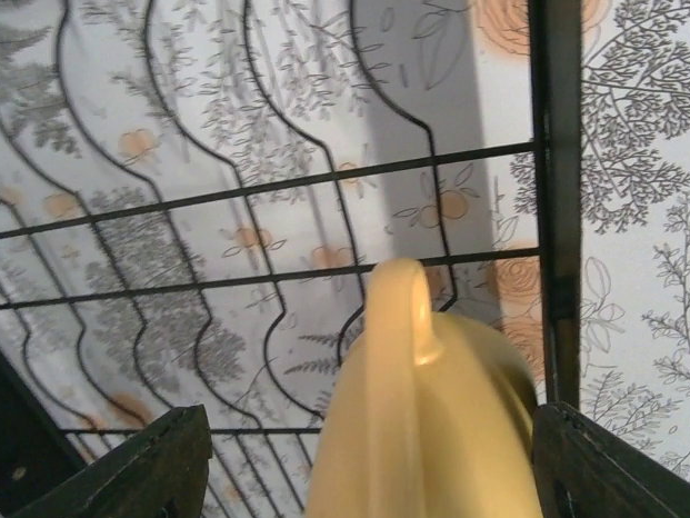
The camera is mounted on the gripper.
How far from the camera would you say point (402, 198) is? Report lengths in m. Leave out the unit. 0.191
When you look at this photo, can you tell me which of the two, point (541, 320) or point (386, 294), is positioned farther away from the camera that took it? point (541, 320)
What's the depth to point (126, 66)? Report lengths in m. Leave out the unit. 0.188
